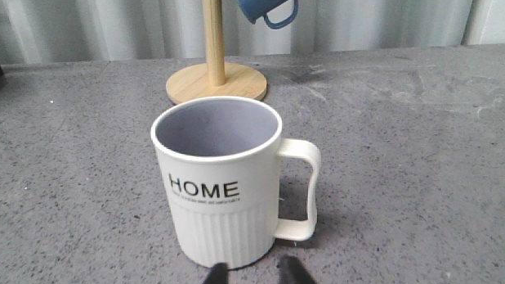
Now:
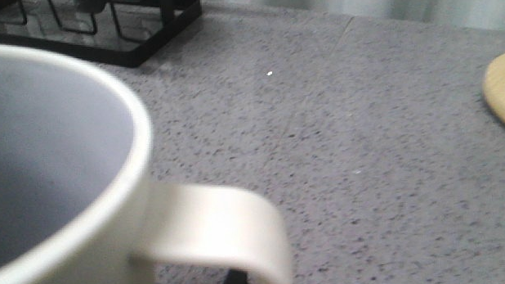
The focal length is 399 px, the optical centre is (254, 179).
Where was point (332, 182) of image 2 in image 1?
[83, 144]
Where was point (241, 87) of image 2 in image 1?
[32, 112]
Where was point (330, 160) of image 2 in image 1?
[83, 136]
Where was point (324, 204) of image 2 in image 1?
[76, 154]
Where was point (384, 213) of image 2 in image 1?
[106, 151]
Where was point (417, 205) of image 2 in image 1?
[123, 144]
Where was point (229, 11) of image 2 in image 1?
[23, 69]
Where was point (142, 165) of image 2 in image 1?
moved
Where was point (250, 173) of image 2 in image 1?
[37, 150]
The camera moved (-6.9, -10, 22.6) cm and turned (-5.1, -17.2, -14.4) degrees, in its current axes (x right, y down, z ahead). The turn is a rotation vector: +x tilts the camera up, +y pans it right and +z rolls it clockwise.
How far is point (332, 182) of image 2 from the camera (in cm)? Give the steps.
In image 1: (83, 144)
Lens distortion: small
Without the rotation = (83, 144) rotated by (5.1, 17.2, 14.4) degrees = (227, 87)
Shift in x = 227 - 332 = -105 px
Pixels from centre = 227 - 254 = -27 px
Depth = (focal length × move right - pixels from centre × move ahead) / shift = (399 × (-6.9) - (-27) × 22.6) / (-105) = (-2753.1 - (-610.2)) / (-105) = -2142.9 / (-105) = 20.4 cm
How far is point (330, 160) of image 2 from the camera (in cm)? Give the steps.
In image 1: (83, 136)
Lens distortion: small
Without the rotation = (83, 136) rotated by (5.1, 17.2, 14.4) degrees = (228, 80)
Shift in x = 228 - 330 = -102 px
Pixels from centre = 228 - 254 = -26 px
Depth = (focal length × move right - pixels from centre × move ahead) / shift = (399 × (-6.9) - (-26) × 22.6) / (-102) = (-2753.1 - (-587.6)) / (-102) = -2165.5 / (-102) = 21.2 cm
